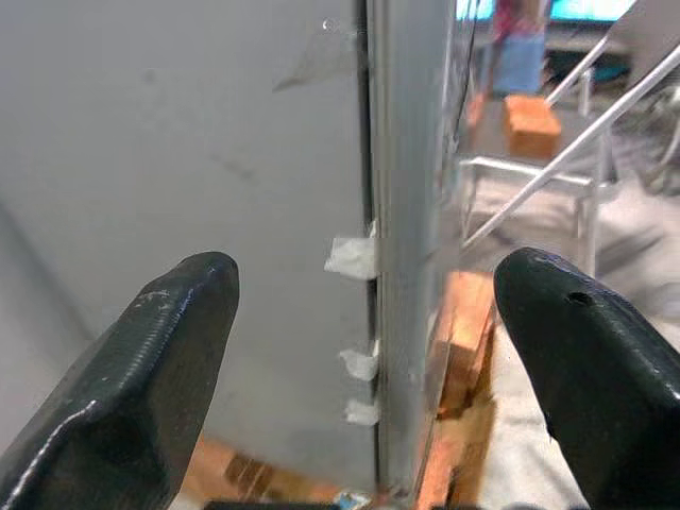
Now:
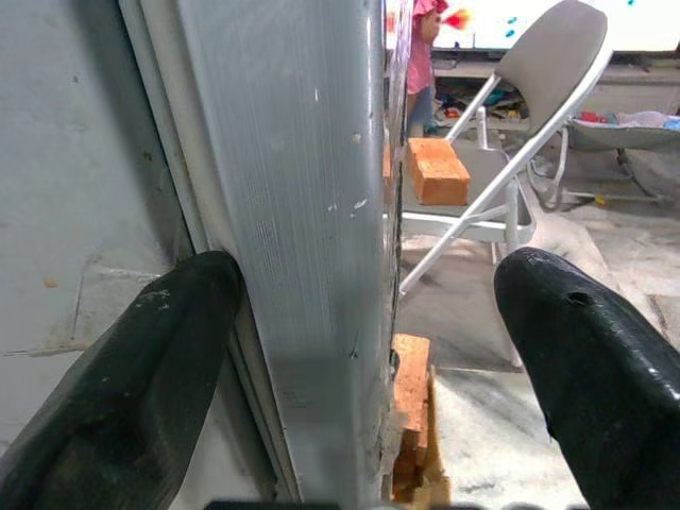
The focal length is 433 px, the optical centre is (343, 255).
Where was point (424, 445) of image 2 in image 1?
[478, 370]
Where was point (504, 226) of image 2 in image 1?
[588, 182]
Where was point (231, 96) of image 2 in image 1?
out of view
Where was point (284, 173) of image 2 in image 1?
out of view
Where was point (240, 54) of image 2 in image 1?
out of view
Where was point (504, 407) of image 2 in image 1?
hidden
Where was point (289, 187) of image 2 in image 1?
out of view
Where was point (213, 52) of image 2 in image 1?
out of view
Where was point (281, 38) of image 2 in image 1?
out of view
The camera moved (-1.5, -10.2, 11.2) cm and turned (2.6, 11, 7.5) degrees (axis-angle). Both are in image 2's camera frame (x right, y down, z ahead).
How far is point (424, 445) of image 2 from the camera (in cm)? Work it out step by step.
Match in image 1: (478, 370)
Lens distortion: small
Without the rotation = (478, 370) rotated by (-2.6, -11, -7.5) degrees = (407, 373)
Parallax in y = 373 − 445 = -72 px
Pixels from centre = 373 − 255 = 118 px
Depth = (focal length × move down − pixels from centre × move ahead) / parallax = (433 × (-10.2) − 118 × 11.2) / (-72) = (-4416.6 − 1321.6) / (-72) = -5738.2 / (-72) = 79.7 cm
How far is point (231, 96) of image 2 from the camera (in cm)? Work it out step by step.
Match in image 1: out of view, so can't triangulate
Estimated depth ≈ 7.3 cm
